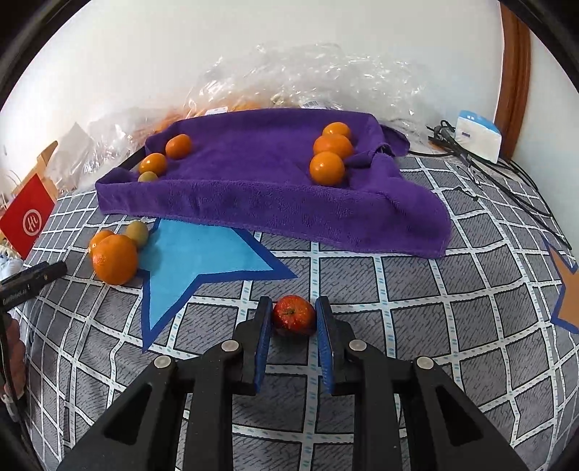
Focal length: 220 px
Let me know the depth of the towel at (275, 192). Answer: 14.3 centimeters
I'd like to know which is nearer the camera: pixel (115, 242) or the bed at (416, 326). Answer: the bed at (416, 326)
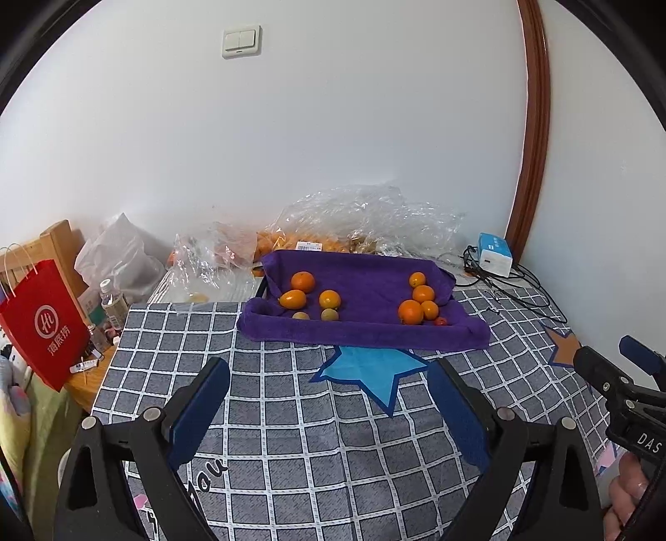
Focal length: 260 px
Let me know the depth of the grey checked sheet at (291, 437). Answer: 23.7 centimeters
I'd like to know which is nearer the camera: the purple towel-lined tray at (366, 333) or pixel (403, 141). Answer: the purple towel-lined tray at (366, 333)
